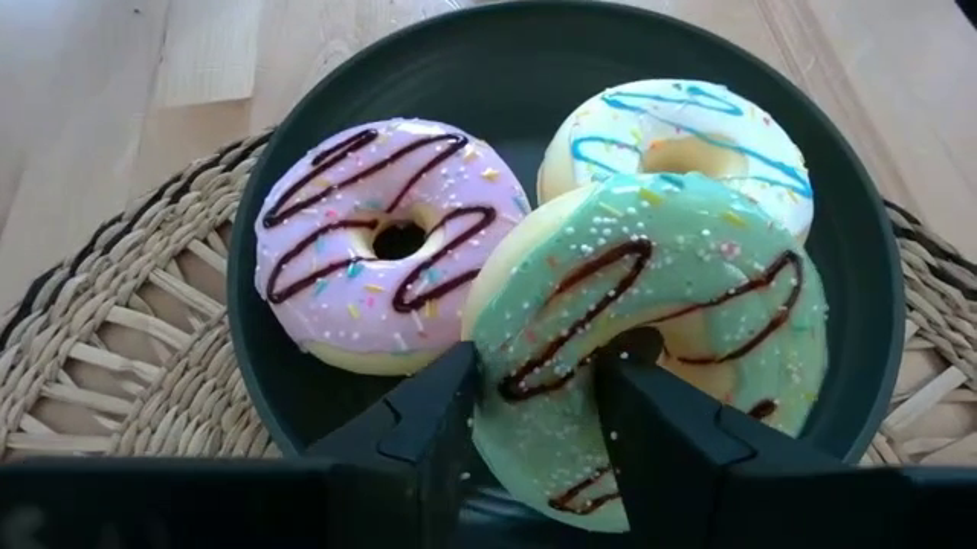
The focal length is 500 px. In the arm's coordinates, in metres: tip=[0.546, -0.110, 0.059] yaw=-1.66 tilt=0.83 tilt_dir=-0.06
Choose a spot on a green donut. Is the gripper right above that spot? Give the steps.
Green donut: pixel (657, 330)
Spot straight below the gripper: (538, 365)
Offset right in the image ≈ 0.022 m
Offset up in the image ≈ 0.002 m
Image right, in the arm's axes = (cos(yaw), sin(yaw)) = (cos(-1.66), sin(-1.66)) = (-0.089, -0.996)
Image up, in the arm's axes = (-sin(yaw), cos(yaw)) = (0.996, -0.089)
Move = offset right × image right + offset up × image up = 0.022 × (-0.089, -0.996) + 0.002 × (0.996, -0.089) = (0.000, -0.022) m
Goal = tip + move = (0.546, -0.110) + (0.000, -0.022) = (0.546, -0.132) m
Distance to move = √(0.000² + (-0.022)²) = 0.022 m
Lined up (within 0.02 m)? 0.022 ≥ 0.02, so no
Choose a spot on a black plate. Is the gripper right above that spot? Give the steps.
Black plate: pixel (306, 380)
Spot straight below the gripper: (538, 365)
Offset right in the image ≈ -0.065 m
Offset up in the image ≈ 0.006 m (measured parallel to the ground, though from here the point appears below the landing spot)
Image right, in the arm's axes = (cos(yaw), sin(yaw)) = (cos(-1.66), sin(-1.66)) = (-0.089, -0.996)
Image up, in the arm's axes = (-sin(yaw), cos(yaw)) = (0.996, -0.089)
Move = offset right × image right + offset up × image up = -0.065 × (-0.089, -0.996) + 0.006 × (0.996, -0.089) = (0.012, 0.064) m
Goal = tip + move = (0.546, -0.110) + (0.012, 0.064) = (0.558, -0.046) m
Distance to move = √(0.012² + 0.064²) = 0.065 m
Lined up (within 0.02 m)? 0.065 ≥ 0.02, so no
